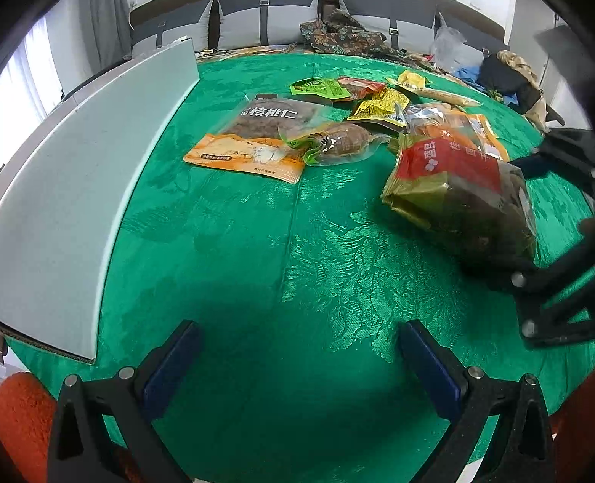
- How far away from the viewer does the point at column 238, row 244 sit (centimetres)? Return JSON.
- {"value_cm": 14.2}
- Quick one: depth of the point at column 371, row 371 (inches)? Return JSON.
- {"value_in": 3.9}
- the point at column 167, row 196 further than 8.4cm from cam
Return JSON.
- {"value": true}
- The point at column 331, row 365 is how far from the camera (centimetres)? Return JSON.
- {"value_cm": 10.3}
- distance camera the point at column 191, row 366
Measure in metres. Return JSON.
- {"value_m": 0.101}
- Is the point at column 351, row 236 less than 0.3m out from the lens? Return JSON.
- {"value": true}
